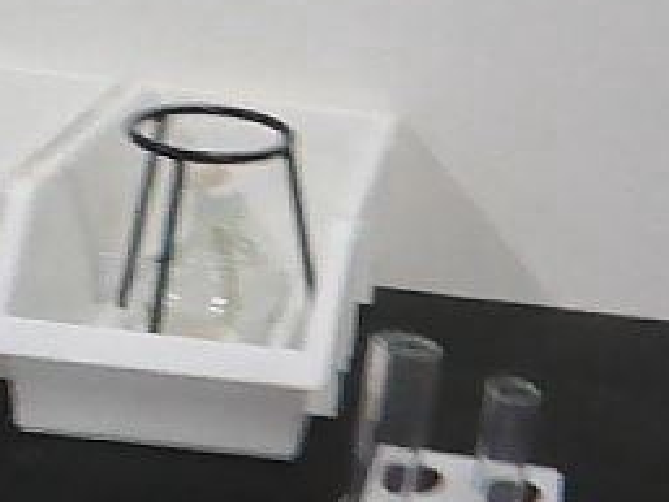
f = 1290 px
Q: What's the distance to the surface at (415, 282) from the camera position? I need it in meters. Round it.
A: The surface at (415, 282) sits about 0.81 m away.
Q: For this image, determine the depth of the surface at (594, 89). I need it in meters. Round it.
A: The depth is 0.75 m.
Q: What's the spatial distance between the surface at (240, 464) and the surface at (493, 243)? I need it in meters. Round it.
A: Close to 0.25 m.
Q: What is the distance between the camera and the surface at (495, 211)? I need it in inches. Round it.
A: About 31 in from the camera.
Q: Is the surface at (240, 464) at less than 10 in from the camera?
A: no
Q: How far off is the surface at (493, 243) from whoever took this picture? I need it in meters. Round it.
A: The depth is 0.79 m.
